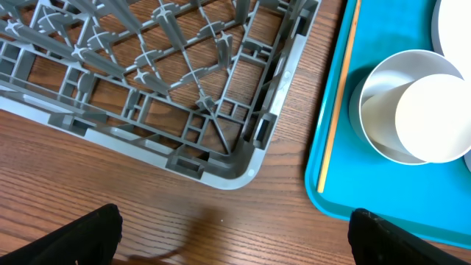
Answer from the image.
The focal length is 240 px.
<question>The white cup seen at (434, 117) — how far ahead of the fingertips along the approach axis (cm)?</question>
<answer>12.1 centimeters from the fingertips.</answer>
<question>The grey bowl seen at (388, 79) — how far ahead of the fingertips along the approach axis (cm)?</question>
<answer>21.5 centimeters from the fingertips.</answer>
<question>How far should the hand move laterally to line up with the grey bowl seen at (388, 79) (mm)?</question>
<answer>From here, 184 millimeters right.</answer>
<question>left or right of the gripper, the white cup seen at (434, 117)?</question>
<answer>Hmm, right.</answer>
